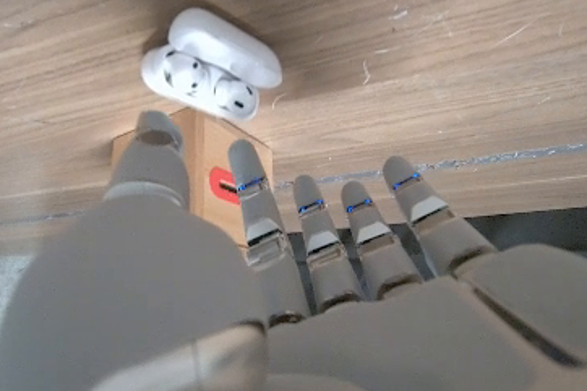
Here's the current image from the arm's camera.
[INFO] the white AirPod at x=209, y=70 est. width: 5 cm
[INFO] proximity winner the wooden block at x=209, y=133 vs the white AirPod at x=209, y=70: the white AirPod
